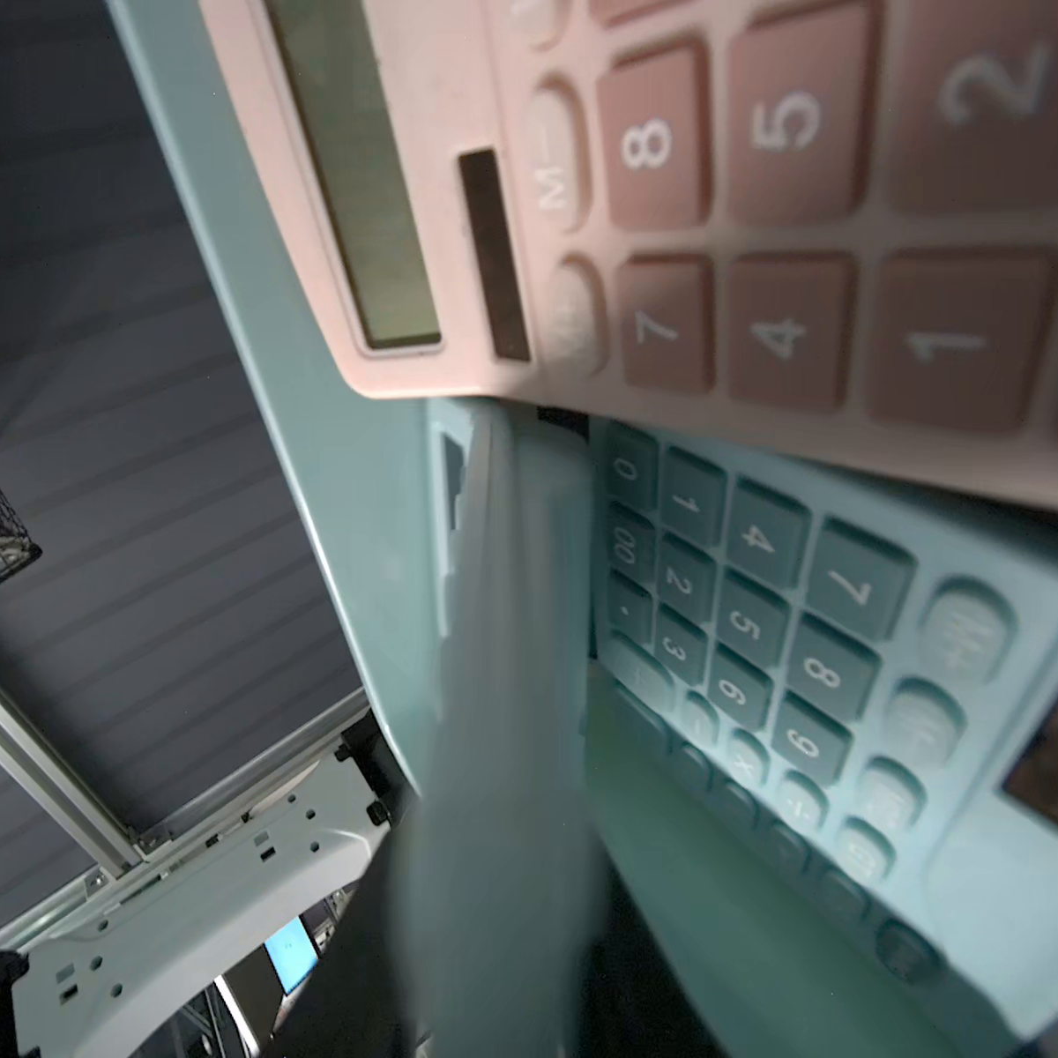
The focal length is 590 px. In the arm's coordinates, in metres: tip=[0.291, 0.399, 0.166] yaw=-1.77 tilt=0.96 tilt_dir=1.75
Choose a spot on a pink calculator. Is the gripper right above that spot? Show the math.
Pink calculator: at (958, 244)
Where the gripper would land: (762, 629)
Error right in the picture ≈ 0.006 m
Error up in the picture ≈ 0.080 m
Picture right, in the arm's axes = (cos(yaw), sin(yaw)) = (cos(-1.77), sin(-1.77)) = (-0.198, -0.980)
Picture up, in the arm's axes = (-sin(yaw), cos(yaw)) = (0.980, -0.198)
Move = error right × picture right + error up × picture up = 0.006 × (-0.198, -0.980) + 0.080 × (0.980, -0.198) = (0.077, -0.022) m
New position = tip + move = (0.291, 0.399) + (0.077, -0.022) = (0.368, 0.377) m
Length of the move = √(0.077² + (-0.022)²) = 0.080 m
Lined up (within 0.02 m)? 0.080 ≥ 0.02, so no
